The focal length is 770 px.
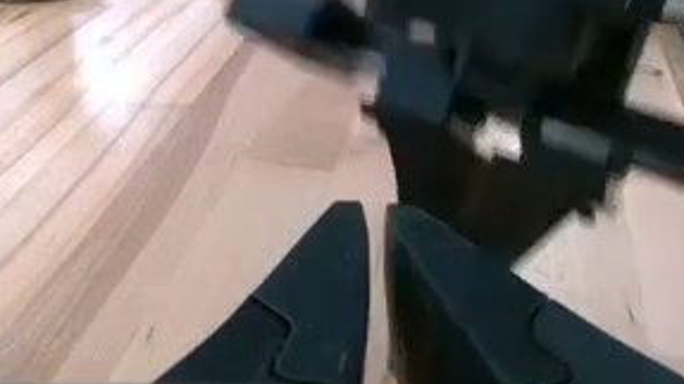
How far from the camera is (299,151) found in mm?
398

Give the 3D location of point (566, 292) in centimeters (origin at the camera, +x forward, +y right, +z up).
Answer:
(32.0, 8.9, -3.9)

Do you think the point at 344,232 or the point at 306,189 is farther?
the point at 306,189

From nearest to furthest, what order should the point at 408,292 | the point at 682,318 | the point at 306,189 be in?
the point at 408,292
the point at 682,318
the point at 306,189

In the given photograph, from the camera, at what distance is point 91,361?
10.85 inches

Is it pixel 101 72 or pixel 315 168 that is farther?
pixel 101 72

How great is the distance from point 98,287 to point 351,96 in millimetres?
200

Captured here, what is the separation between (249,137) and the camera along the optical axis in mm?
410

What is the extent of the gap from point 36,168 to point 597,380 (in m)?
0.36

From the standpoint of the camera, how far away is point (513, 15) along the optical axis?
0.522 feet

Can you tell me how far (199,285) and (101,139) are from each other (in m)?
0.13

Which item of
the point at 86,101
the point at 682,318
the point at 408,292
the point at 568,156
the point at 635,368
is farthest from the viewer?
the point at 86,101

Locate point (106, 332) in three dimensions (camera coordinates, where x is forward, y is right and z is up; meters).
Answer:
(0.288, -0.088, -0.051)

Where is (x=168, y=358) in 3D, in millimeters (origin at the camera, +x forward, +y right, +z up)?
(279, -62, -59)

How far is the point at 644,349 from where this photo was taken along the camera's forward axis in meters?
0.30

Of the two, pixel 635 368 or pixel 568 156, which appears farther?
pixel 568 156

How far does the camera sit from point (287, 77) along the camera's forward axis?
46.9 cm

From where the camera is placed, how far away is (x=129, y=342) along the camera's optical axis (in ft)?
0.93

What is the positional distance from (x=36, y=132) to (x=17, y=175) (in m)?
0.04

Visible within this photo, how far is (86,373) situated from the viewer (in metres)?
0.27

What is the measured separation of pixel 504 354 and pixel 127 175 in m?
0.33

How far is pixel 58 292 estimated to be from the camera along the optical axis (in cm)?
30.3

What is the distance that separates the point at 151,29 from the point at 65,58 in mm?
67
